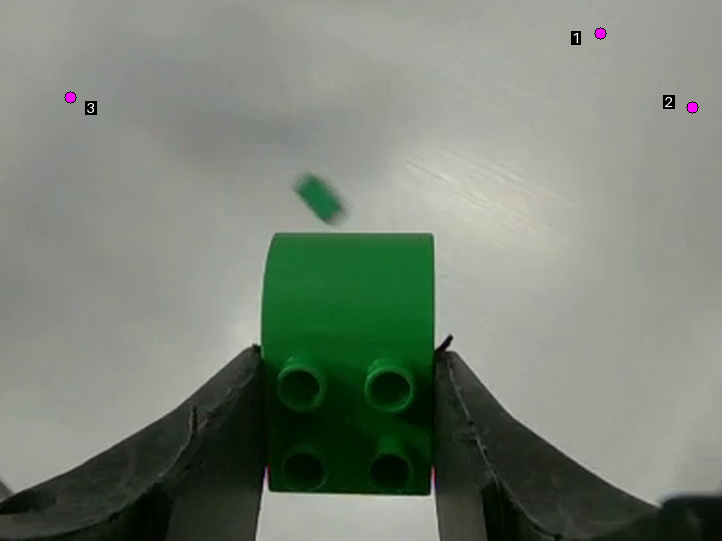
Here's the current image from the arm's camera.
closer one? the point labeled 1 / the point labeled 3 The point labeled 1
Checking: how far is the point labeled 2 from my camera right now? Approx. 402 mm
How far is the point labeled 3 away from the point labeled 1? Approx. 429 mm
